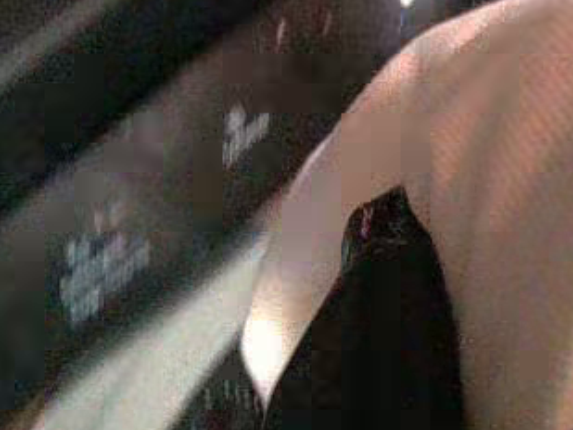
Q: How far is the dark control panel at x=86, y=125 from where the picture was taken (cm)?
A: Depth: 29.9 cm.
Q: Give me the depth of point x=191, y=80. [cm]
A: Close to 30.7 cm.
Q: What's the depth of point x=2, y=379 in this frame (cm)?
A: The camera is 33.9 cm from point x=2, y=379.
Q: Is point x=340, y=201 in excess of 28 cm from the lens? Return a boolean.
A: false
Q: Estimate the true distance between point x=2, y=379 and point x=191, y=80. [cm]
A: Roughly 14.6 cm in a straight line.
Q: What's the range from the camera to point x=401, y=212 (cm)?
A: 8.3 cm or so.
